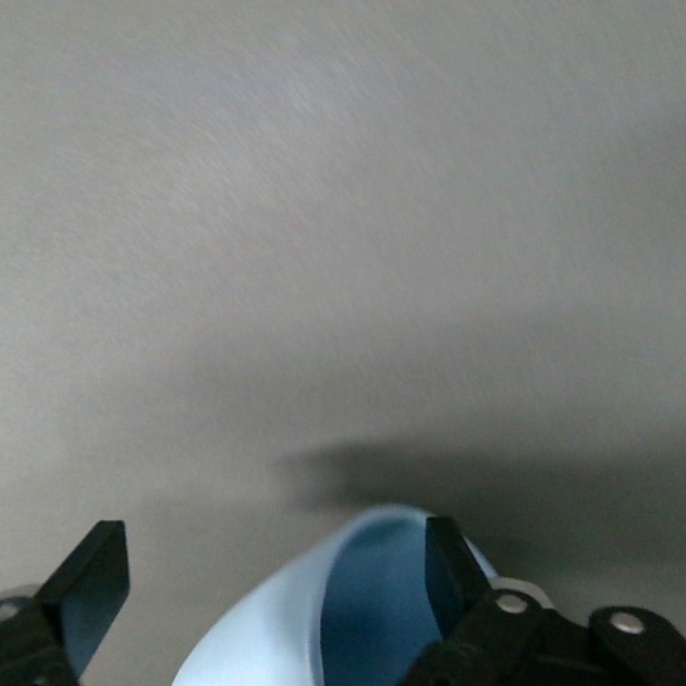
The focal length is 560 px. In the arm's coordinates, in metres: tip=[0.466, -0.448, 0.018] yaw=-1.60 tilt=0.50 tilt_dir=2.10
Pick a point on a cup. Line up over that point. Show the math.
Cup: at (346, 606)
Where the gripper would land: (278, 558)
Error right in the picture ≈ 0.016 m
Error up in the picture ≈ -0.025 m
Picture right, in the arm's axes = (cos(yaw), sin(yaw)) = (cos(-1.60), sin(-1.60)) = (-0.029, -1.000)
Picture up, in the arm's axes = (-sin(yaw), cos(yaw)) = (1.000, -0.029)
Move = error right × picture right + error up × picture up = 0.016 × (-0.029, -1.000) + (-0.025) × (1.000, -0.029) = (-0.025, -0.015) m
Target = tip + move = (0.466, -0.448) + (-0.025, -0.015) = (0.441, -0.463) m
Length of the move = √((-0.025)² + (-0.015)²) = 0.029 m
Lined up before moving (within 0.02 m)? 0.029 ≥ 0.02, so no
